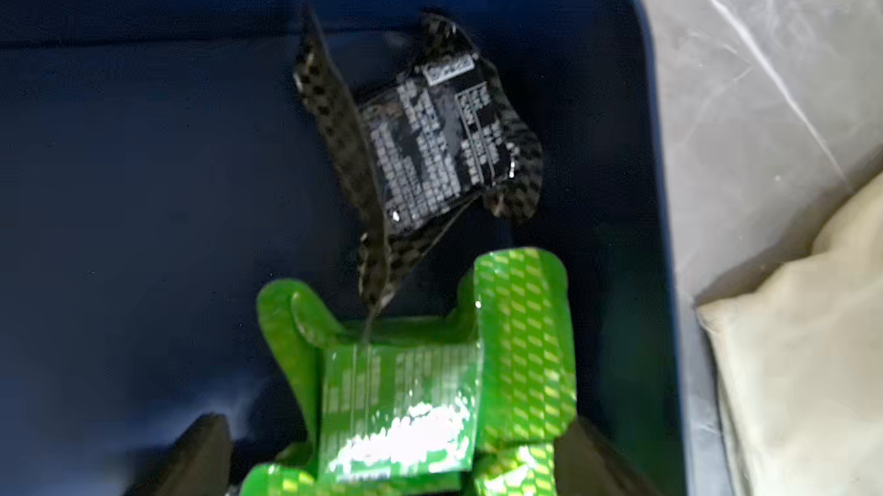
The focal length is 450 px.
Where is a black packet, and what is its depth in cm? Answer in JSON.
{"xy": [436, 145], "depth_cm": 10.7}
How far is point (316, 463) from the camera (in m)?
0.102
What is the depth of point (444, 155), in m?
0.108
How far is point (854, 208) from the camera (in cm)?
18.6
